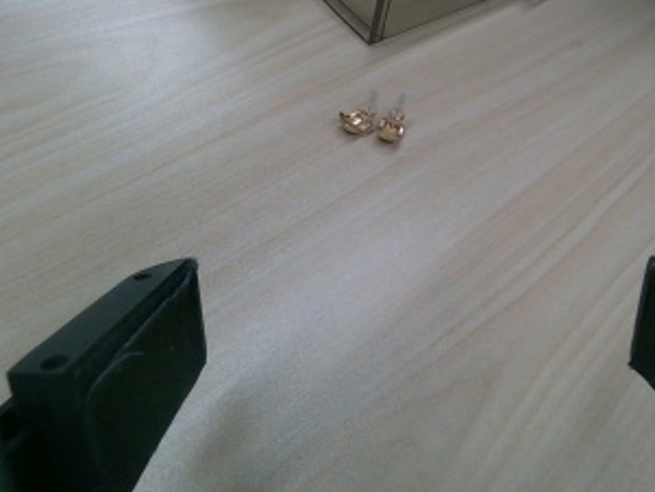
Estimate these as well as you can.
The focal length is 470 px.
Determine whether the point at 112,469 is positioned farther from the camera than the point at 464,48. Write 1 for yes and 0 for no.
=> 0
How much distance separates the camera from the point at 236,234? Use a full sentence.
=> The camera is separated from the point at 236,234 by 0.153 metres.
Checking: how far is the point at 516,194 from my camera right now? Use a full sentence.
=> The z-distance from the camera to the point at 516,194 is 0.170 metres.
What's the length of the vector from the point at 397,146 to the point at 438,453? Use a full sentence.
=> The vector from the point at 397,146 to the point at 438,453 has a length of 0.108 metres.
